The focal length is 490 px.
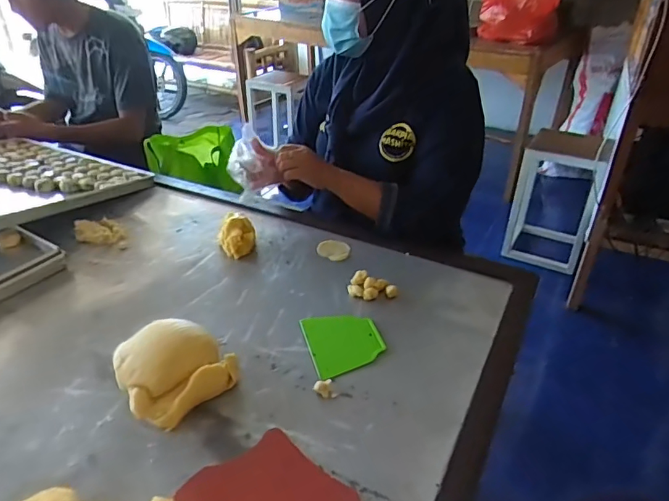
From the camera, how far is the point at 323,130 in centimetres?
109.9

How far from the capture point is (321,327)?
0.728 metres

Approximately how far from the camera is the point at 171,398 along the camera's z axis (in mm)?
593

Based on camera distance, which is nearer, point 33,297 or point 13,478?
point 13,478

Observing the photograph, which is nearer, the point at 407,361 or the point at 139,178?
the point at 407,361

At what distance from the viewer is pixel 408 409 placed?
60.1 centimetres

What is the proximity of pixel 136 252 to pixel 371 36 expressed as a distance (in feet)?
1.972

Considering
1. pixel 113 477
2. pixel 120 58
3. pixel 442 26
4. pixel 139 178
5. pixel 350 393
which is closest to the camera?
pixel 113 477

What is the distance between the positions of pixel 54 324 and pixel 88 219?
282 mm

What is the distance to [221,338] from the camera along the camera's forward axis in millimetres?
715

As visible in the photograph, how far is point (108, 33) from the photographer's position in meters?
1.390

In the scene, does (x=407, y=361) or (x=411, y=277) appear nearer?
(x=407, y=361)

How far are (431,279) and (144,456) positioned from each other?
0.492 meters

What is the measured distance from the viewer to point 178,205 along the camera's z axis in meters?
1.041

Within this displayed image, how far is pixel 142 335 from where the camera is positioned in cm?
64.4

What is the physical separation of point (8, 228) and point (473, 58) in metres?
2.275

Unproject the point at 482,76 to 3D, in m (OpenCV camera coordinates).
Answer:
(0.748, -0.878, 2.472)

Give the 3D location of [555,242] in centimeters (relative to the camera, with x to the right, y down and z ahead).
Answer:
(97.9, -3.4, 217.0)

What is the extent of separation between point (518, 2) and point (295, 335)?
2.205m

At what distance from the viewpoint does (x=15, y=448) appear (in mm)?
557

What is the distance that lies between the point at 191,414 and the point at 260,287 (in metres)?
0.269

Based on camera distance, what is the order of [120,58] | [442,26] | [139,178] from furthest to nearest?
1. [120,58]
2. [139,178]
3. [442,26]

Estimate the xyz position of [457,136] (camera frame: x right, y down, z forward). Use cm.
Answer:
(24.8, -23.0, 98.7)
